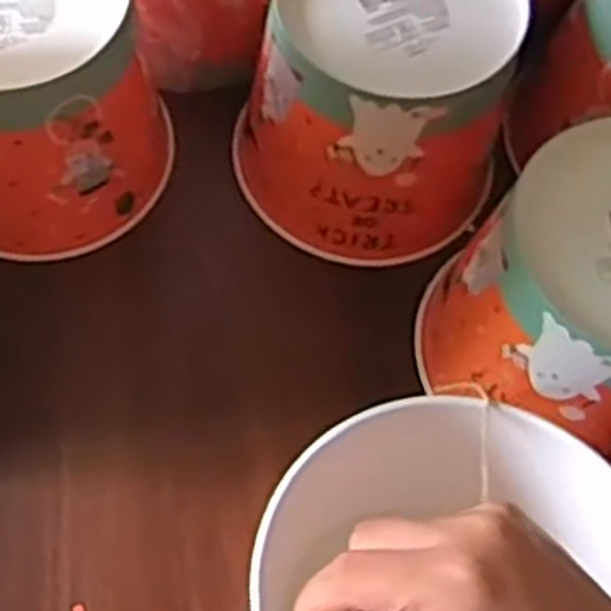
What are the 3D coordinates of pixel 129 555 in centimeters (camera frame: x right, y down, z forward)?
(-9.4, 13.4, 49.5)

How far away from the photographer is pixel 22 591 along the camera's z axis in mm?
480

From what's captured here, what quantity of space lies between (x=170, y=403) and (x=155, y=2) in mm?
233

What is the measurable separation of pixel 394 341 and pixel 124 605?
21.5 cm

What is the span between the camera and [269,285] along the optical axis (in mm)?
577

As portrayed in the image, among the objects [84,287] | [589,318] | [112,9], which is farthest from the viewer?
[84,287]

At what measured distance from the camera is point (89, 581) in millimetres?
487

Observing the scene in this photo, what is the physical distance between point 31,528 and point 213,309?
0.165m

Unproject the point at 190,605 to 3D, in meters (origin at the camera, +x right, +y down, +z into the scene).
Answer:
(-0.060, 0.156, 0.483)

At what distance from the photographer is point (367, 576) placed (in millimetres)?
302

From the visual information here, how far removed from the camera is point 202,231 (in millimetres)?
586

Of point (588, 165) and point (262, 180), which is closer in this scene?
point (588, 165)

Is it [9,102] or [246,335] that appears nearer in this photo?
[9,102]

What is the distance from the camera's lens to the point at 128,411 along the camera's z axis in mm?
532

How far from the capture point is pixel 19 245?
556 mm

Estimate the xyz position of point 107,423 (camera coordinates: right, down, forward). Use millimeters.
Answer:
(-112, 67, 527)

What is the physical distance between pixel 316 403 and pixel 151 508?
112 mm

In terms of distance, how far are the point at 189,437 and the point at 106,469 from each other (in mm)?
50

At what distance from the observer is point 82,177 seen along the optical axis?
52.8 cm

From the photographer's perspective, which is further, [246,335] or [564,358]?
[246,335]

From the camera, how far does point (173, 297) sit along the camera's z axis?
565 mm

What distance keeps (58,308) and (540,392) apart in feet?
0.897

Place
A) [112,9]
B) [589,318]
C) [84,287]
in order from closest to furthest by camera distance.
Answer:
[589,318]
[112,9]
[84,287]
